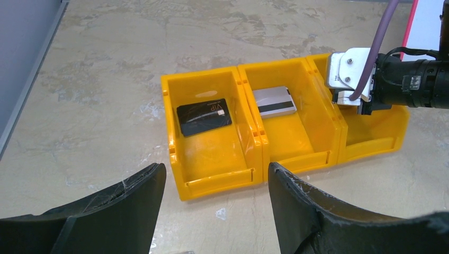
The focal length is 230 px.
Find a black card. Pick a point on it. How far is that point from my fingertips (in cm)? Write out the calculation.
Where the fingertips would meet: at (216, 167), depth ~ 14.8 cm
Black card: at (204, 117), depth ~ 39.6 cm
Ahead = object depth - fingertip depth = 39.6 - 14.8 = 24.8 cm
Right of the fingertips ~ -3.4 cm
Down from the fingertips ~ -4.5 cm
Straight-line distance = sqrt(ahead**2 + right**2 + down**2) = sqrt(24.8**2 + (-3.4)**2 + (-4.5)**2) = 25.4 cm
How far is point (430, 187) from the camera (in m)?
0.376
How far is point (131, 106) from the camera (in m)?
0.402
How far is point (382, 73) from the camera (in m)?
0.279
